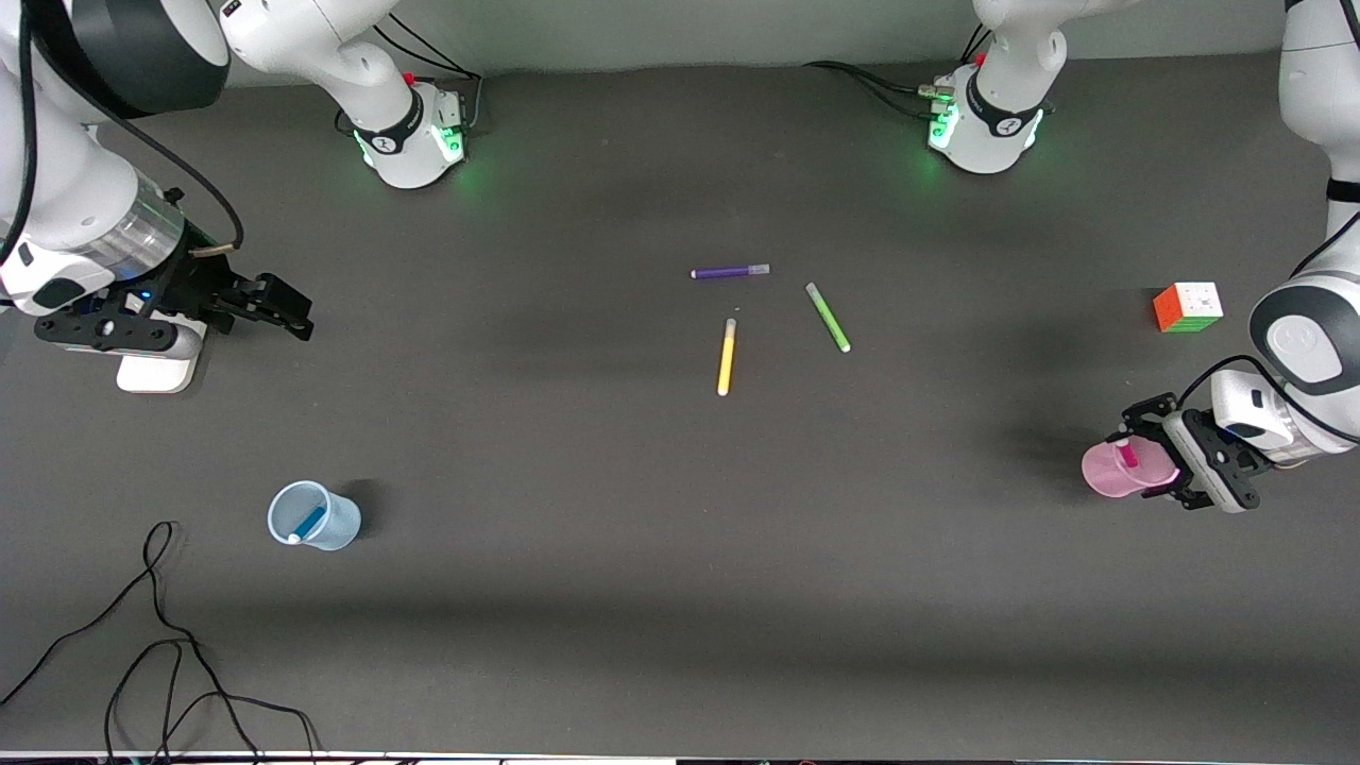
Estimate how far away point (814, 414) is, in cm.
108.6
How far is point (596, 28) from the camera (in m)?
1.263
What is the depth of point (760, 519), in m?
1.035
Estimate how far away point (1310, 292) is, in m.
0.646
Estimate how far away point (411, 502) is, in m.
1.058
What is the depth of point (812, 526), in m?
1.029
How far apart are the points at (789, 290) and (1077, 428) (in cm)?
49.1
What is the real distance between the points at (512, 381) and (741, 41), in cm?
76.3
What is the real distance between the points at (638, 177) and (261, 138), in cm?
73.4
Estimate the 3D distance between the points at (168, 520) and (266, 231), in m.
0.520
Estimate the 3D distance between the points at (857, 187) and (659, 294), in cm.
40.6
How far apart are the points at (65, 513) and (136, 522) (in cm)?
12.4
